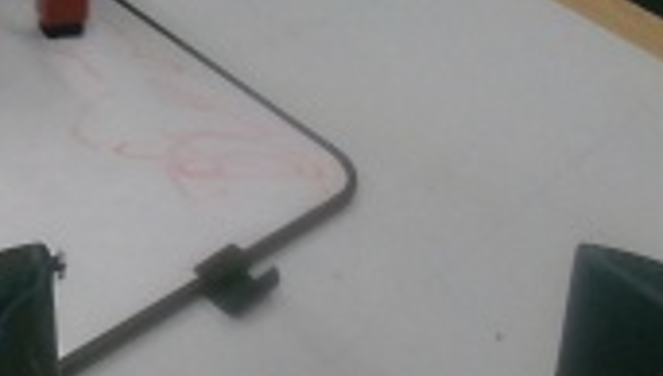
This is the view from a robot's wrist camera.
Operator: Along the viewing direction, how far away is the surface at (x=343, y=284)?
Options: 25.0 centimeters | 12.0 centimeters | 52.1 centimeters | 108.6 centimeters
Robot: 25.0 centimeters
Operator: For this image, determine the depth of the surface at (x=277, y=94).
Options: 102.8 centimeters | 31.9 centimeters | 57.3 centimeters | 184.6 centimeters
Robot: 31.9 centimeters
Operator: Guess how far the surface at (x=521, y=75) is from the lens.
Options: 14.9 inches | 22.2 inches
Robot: 14.9 inches
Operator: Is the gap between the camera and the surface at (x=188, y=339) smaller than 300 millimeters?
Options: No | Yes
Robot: Yes
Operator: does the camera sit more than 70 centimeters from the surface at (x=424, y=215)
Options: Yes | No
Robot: No
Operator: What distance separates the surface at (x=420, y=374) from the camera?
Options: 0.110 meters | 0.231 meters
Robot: 0.231 meters
